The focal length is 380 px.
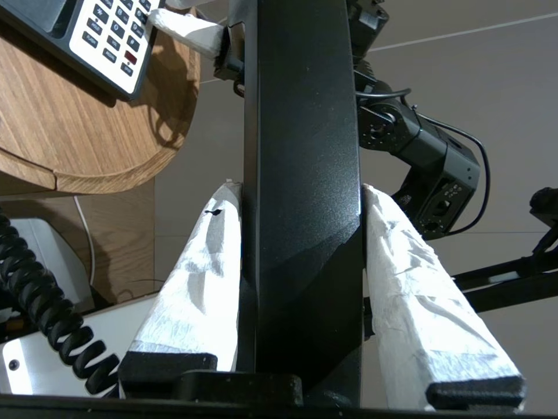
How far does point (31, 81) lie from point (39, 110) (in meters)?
0.023

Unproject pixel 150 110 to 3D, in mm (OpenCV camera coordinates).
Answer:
(-154, -120, 454)

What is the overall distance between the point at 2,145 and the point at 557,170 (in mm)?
1051

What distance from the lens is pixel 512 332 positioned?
0.893 metres

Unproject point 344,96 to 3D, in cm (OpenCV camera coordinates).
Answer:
(1.9, -3.3, 11.2)

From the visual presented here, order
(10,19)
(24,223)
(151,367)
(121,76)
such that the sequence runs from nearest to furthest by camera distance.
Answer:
(151,367) → (10,19) → (121,76) → (24,223)

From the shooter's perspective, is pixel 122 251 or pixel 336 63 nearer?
pixel 336 63

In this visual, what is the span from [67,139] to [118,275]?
941 millimetres

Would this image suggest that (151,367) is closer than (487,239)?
Yes

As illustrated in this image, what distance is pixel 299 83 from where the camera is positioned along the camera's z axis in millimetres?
110

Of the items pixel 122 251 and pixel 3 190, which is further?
pixel 122 251

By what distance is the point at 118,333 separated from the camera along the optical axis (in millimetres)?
450

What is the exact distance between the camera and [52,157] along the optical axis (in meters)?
0.320

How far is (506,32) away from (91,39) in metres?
0.997

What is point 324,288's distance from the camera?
10.0cm

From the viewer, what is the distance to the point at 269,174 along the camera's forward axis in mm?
103

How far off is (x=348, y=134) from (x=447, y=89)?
1.017 meters

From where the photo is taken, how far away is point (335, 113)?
0.110m

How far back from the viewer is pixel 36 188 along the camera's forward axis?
305 mm

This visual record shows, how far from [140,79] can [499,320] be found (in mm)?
929

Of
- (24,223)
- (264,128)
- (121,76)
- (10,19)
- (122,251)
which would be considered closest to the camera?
(264,128)

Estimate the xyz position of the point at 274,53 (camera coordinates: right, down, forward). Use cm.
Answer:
(-0.1, -4.5, 11.1)

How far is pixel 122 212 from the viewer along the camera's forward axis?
1192mm
